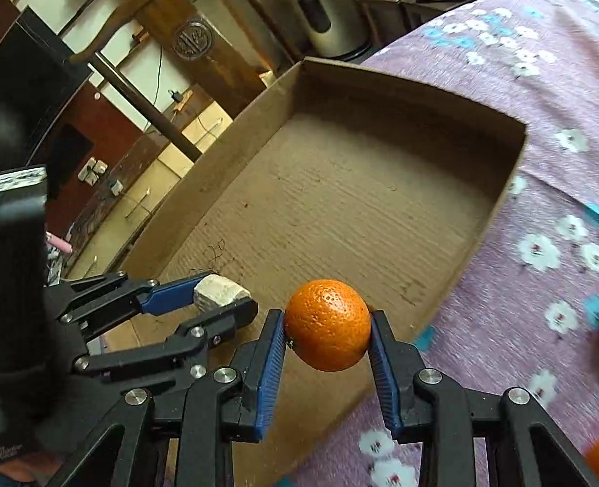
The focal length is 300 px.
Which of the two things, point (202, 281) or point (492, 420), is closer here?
point (492, 420)

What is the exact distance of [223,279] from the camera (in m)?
0.188

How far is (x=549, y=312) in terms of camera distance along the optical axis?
0.119 meters

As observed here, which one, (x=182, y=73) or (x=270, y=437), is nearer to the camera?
(x=270, y=437)

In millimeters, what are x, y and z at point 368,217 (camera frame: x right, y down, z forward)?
(44, -16, 189)

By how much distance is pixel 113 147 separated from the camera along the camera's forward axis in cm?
166.0

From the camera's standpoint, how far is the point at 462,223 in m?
0.160

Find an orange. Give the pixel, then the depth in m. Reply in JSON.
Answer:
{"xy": [328, 334], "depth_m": 0.101}

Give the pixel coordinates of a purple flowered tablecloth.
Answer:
(572,62)

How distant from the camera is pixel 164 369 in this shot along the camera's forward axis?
118 mm

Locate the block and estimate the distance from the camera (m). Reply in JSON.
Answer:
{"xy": [220, 289], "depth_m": 0.178}

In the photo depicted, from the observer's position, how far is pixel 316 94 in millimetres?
253

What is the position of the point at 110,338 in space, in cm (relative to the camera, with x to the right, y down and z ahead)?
(-16.8, 8.3, 21.8)

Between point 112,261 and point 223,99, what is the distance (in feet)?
5.026

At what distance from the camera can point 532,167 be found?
6.06 inches

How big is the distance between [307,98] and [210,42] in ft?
1.633

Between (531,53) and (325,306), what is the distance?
31.5cm

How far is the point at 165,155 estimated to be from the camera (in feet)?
4.918

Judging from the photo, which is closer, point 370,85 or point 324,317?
point 324,317

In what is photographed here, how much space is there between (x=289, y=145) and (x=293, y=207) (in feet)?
0.206
